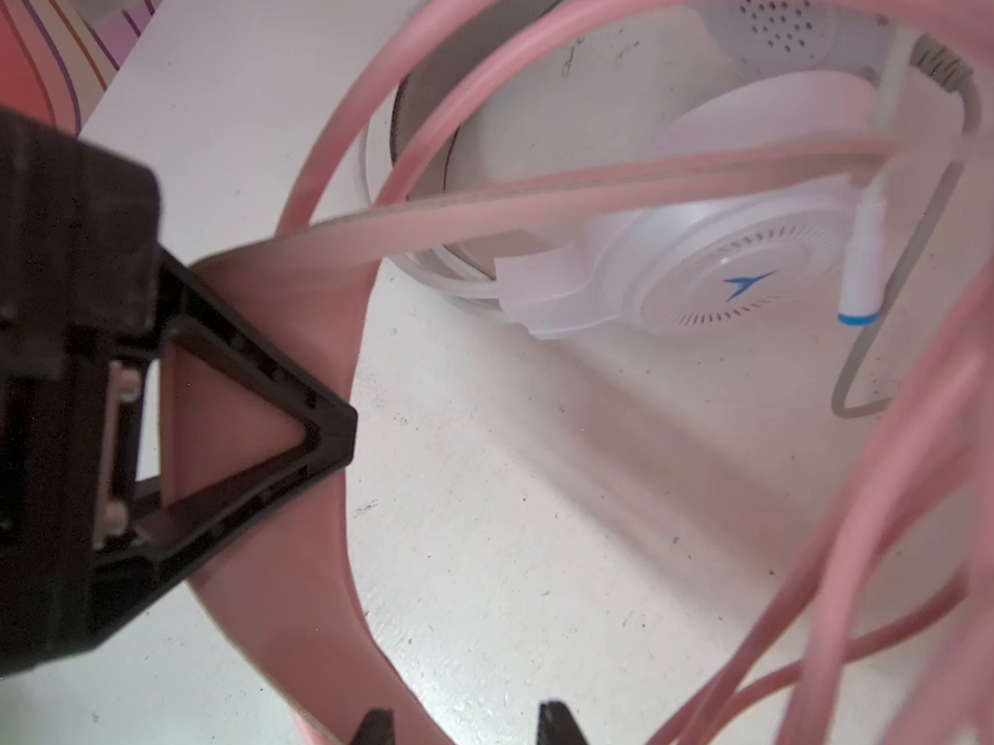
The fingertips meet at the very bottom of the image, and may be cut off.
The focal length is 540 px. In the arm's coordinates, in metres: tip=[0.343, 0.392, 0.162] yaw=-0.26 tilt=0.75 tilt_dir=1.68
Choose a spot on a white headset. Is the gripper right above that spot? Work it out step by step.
White headset: pixel (720, 279)
Spot straight below the gripper: (570, 629)
Error right in the picture ≈ 0.062 m
Error up in the picture ≈ 0.111 m
Picture right, in the arm's axes = (cos(yaw), sin(yaw)) = (cos(-0.26), sin(-0.26)) = (0.966, -0.257)
Picture up, in the arm's axes = (-sin(yaw), cos(yaw)) = (0.257, 0.966)
Move = error right · picture right + error up · picture up = 0.062 · (0.966, -0.257) + 0.111 · (0.257, 0.966) = (0.088, 0.091) m
Target = tip + move = (0.343, 0.392) + (0.088, 0.091) = (0.431, 0.483) m
Length of the move = √(0.088² + 0.091²) = 0.127 m
Lined up (within 0.02 m)? 0.127 ≥ 0.02, so no
